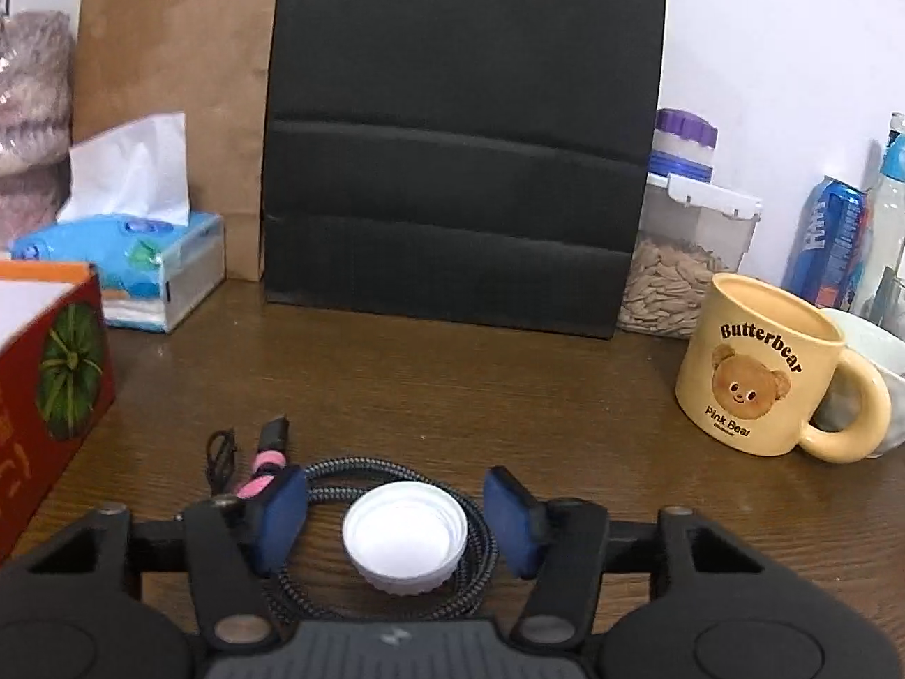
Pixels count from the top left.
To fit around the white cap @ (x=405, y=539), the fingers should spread 4.0 centimeters.
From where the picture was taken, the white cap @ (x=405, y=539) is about 15.8 centimeters away.
